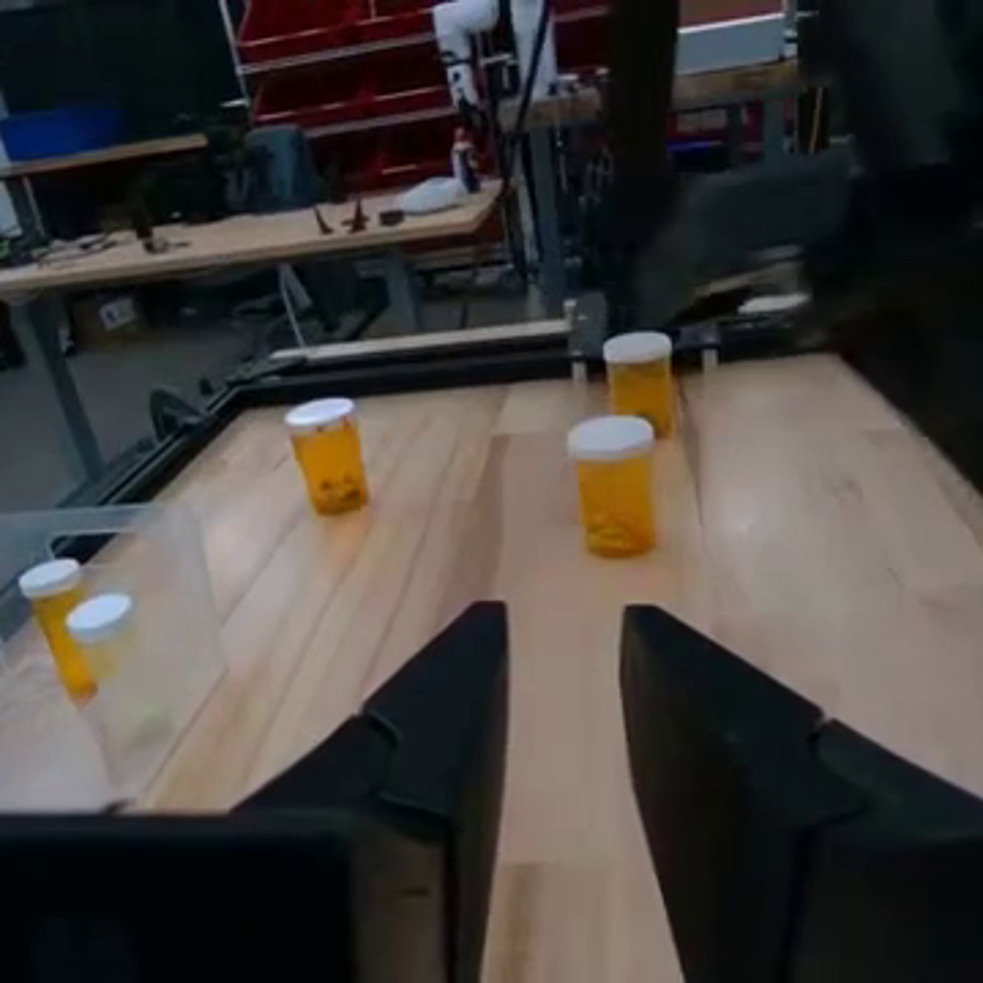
To push the white cap at pixel <610, 438> toward the small bottle at pixel <50, 582>, should I put my hand on the left or right side of the white cap at pixel <610, 438>, as seen from the camera? -> right
Listing them left to right as the camera sees them, which should I name first, the white cap at pixel <610, 438> or the small bottle at pixel <50, 582>? -> the small bottle
